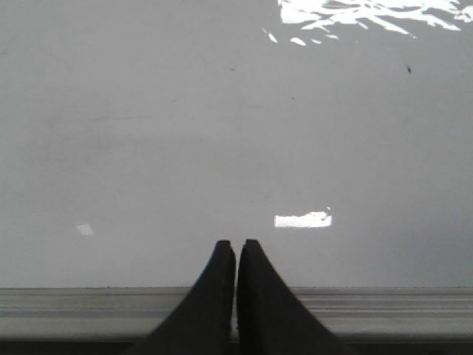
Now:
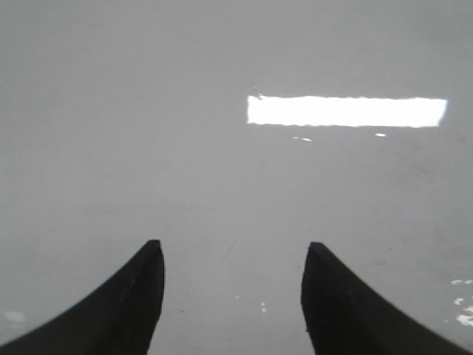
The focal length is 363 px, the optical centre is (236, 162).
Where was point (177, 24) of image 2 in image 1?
out of view
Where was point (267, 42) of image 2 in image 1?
out of view
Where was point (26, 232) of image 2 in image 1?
out of view
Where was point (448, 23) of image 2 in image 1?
out of view
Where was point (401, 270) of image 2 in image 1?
out of view
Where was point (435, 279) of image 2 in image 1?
out of view
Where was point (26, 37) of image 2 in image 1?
out of view
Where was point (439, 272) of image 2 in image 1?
out of view
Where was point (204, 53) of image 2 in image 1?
out of view
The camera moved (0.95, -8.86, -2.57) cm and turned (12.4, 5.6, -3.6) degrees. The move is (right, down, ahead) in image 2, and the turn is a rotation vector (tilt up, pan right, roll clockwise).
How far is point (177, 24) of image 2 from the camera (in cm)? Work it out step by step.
Match in image 1: out of view, so can't triangulate
Estimated depth: about 22.6 cm
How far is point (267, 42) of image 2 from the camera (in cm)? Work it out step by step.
Match in image 1: out of view, so can't triangulate
Estimated depth: about 22.8 cm
